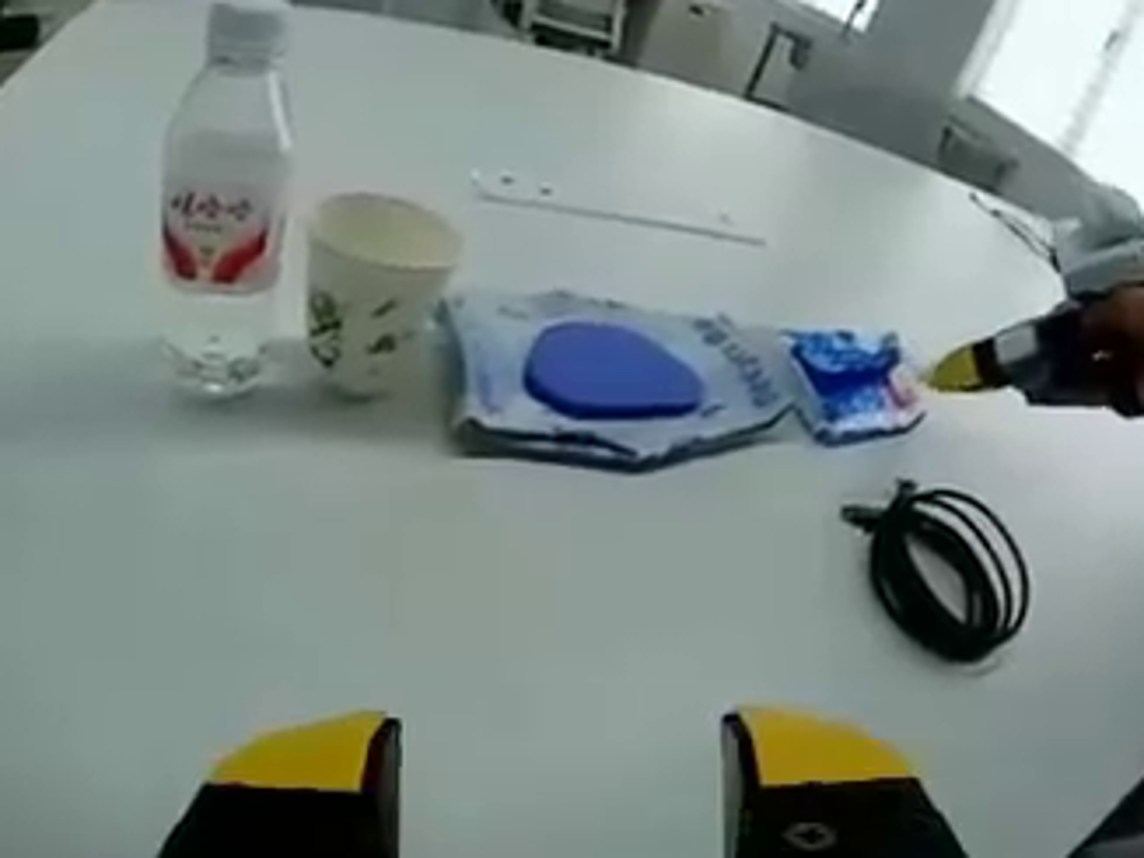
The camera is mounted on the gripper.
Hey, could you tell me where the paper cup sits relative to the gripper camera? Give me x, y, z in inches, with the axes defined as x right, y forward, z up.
(-3.2, 12.1, 1.8)

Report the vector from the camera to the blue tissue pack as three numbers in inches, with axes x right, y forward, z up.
(8.0, 19.3, 0.4)

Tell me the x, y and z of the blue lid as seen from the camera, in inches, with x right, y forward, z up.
(0.9, 16.0, 0.4)

